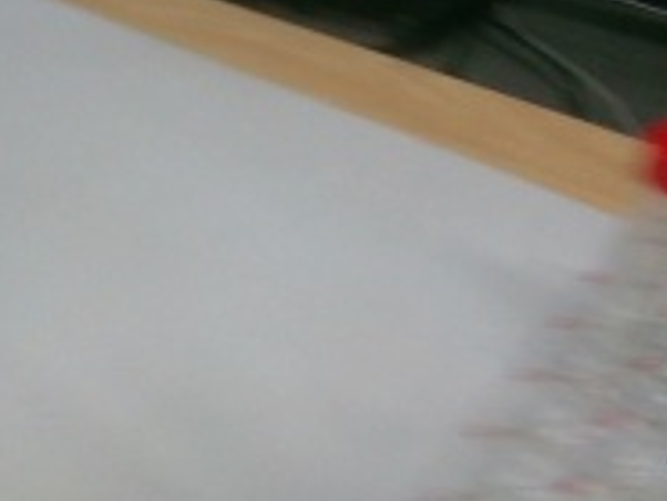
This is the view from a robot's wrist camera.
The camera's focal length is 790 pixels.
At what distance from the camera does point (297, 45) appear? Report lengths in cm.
55.0cm or so.
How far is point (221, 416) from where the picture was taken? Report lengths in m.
About 0.295m from the camera.
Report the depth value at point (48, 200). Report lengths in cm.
Estimated at 38.7cm.
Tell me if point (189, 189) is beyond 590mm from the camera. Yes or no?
no
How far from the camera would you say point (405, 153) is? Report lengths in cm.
It's roughly 42.5cm from the lens.
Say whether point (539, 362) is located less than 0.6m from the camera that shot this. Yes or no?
yes
